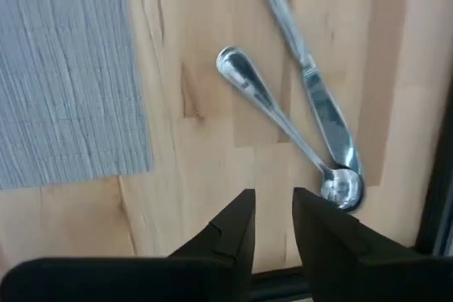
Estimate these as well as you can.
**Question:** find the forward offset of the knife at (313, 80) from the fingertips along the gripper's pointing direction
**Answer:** To be level with the knife at (313, 80), the gripper must still advance 4.4 inches.

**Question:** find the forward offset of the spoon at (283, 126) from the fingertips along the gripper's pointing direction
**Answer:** To be level with the spoon at (283, 126), the gripper must still advance 4.3 inches.

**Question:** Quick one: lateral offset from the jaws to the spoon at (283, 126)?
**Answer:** The left/right displacement of the spoon at (283, 126) relative to the tool tip is 0.7 inches right.

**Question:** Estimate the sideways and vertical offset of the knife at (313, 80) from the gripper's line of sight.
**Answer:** Lining the jaws up with the knife at (313, 80) requires a translation of 1.5 inches right and 1.4 inches up.

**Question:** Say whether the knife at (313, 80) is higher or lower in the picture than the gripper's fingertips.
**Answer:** In the picture, the knife at (313, 80) appears higher than the gripper's fingertips.

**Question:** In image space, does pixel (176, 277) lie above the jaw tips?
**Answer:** No.

